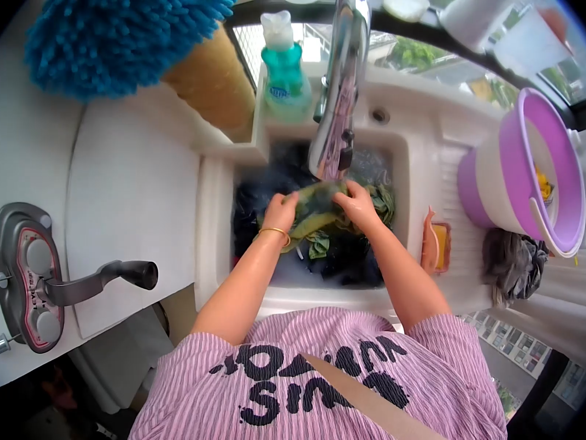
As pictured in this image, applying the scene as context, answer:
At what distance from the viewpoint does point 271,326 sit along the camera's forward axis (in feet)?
1.397

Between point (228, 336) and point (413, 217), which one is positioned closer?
point (228, 336)

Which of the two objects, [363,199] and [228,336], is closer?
[228,336]

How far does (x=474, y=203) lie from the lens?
43.7cm

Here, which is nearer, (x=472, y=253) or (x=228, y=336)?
(x=228, y=336)

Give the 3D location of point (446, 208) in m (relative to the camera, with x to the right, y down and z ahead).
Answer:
(0.407, -0.031, 0.497)

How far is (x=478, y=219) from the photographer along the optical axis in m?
0.432

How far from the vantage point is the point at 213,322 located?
0.340 meters

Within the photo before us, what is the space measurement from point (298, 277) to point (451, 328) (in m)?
0.397

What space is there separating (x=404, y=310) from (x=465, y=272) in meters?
0.302

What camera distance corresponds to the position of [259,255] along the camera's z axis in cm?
41.2

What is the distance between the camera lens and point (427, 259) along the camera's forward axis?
0.460m

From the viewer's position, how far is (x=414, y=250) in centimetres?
49.1

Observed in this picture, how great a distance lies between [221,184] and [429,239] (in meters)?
0.519

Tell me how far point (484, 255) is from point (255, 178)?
27.26 inches

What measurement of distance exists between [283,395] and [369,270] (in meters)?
0.424

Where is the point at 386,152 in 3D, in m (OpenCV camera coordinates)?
(0.255, -0.184, 0.557)

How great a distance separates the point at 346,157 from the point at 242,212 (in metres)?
0.392

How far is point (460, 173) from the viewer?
46.9 centimetres

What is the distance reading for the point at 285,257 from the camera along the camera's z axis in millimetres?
589

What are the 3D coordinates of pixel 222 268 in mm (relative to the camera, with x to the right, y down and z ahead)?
(-177, 124, 543)
